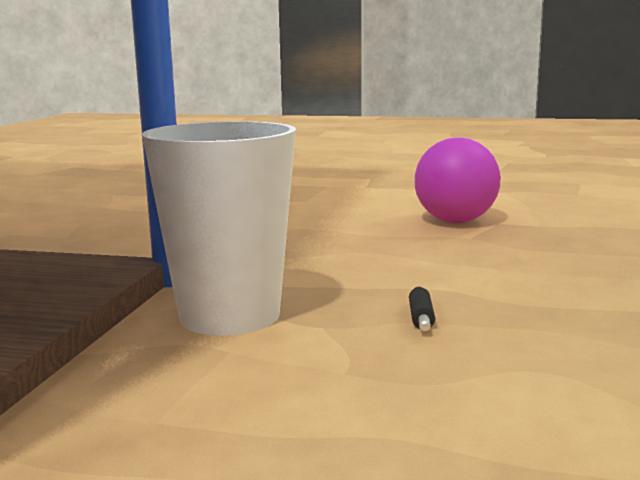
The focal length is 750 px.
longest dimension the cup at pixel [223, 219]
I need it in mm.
It comes to about 118 mm.

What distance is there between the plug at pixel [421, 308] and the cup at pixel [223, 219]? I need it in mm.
Just about 110 mm.

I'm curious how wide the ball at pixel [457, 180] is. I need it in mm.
I'd put it at 65 mm.

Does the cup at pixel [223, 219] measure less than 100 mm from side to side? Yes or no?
Yes.

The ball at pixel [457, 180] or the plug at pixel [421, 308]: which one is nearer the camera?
The plug is nearer the lens.

